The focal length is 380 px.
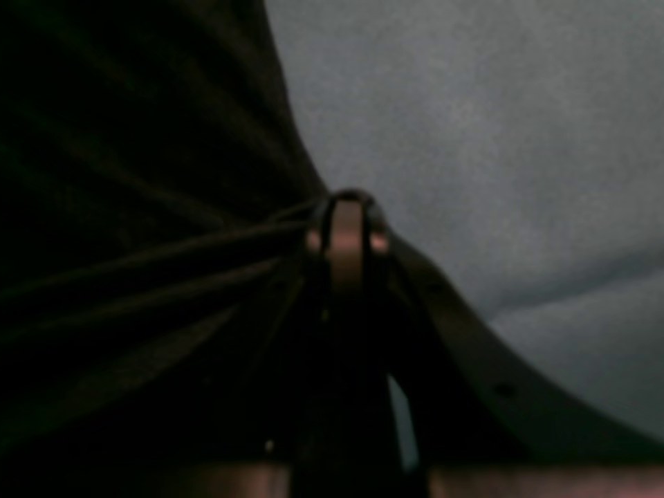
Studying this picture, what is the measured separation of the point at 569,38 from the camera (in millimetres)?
149

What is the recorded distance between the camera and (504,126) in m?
0.142

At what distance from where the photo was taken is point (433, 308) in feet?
0.246

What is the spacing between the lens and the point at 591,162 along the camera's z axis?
0.461ft

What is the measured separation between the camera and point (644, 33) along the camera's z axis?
150 mm

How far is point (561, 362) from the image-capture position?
0.125m

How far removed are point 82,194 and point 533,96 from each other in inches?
6.54

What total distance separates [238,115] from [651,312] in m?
0.162

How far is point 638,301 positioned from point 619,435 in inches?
4.39

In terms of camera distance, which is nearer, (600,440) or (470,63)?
(600,440)

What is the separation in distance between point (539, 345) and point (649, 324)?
0.043 meters

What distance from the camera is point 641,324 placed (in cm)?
12.8

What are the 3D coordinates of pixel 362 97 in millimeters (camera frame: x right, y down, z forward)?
(12, -57, 142)

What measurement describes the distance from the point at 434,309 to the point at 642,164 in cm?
13.0

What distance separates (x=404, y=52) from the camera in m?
0.145

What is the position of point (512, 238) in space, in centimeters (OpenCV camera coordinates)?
(6.6, -0.4, 13.4)

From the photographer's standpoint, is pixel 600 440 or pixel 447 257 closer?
pixel 600 440

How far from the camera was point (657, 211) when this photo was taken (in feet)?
0.450

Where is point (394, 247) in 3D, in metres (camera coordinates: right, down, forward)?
(0.017, 0.000, 0.100)

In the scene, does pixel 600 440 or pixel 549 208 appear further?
pixel 549 208

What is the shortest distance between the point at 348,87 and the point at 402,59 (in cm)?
2.5
